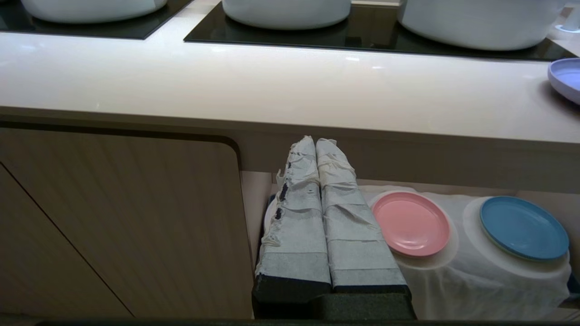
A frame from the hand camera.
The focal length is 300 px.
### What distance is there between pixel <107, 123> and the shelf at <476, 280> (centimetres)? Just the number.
86.2

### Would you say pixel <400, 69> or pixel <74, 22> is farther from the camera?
pixel <74, 22>

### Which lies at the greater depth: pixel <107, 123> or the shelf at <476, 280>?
shelf at <476, 280>

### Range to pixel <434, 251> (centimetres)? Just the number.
72.8

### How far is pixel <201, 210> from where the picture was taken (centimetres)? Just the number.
54.3

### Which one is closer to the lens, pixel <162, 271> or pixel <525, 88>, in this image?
pixel <525, 88>

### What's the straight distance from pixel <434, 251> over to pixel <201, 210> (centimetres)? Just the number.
56.8

